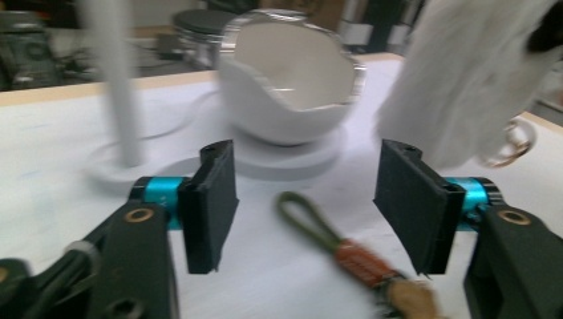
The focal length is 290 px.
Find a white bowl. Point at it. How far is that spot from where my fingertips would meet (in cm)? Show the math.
Where the fingertips would meet: at (306, 178), depth ~ 11.4 cm
White bowl: at (292, 77), depth ~ 31.5 cm
Forward = object depth - fingertip depth = 31.5 - 11.4 = 20.1 cm
Right of the fingertips ~ 0.2 cm
Down from the fingertips ~ -9.7 cm
Straight-line distance = sqrt(forward**2 + right**2 + down**2) = sqrt(20.1**2 + 0.2**2 + (-9.7)**2) = 22.3 cm
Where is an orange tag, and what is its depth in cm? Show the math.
Pixel: (359, 261)
Opposite edges: (356, 275), (372, 254)
Span in pixels = sqrt((372 - 356)**2 + (275 - 254)**2) = 26 px
Real span ~ 1.8 cm
Distance = focal length * real span / span in pixels = 290 * 1.8 / 26 = 20.1 cm
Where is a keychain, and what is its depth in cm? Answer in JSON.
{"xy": [405, 295], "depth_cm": 17.7}
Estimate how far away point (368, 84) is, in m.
0.510
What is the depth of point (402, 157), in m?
0.094
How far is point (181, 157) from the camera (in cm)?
24.6
